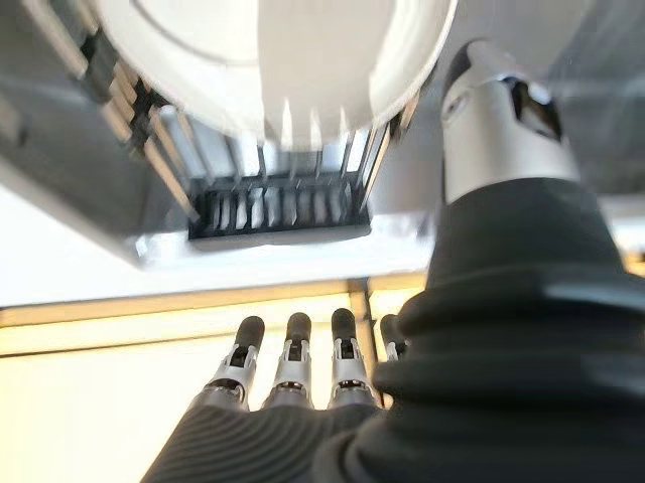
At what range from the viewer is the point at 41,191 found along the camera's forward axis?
8.46 inches

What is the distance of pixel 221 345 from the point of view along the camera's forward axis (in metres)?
0.451

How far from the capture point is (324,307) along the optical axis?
0.467 metres

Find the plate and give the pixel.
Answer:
[271, 61]

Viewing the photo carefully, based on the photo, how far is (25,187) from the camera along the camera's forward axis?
0.204m

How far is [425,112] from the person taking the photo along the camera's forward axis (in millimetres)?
409
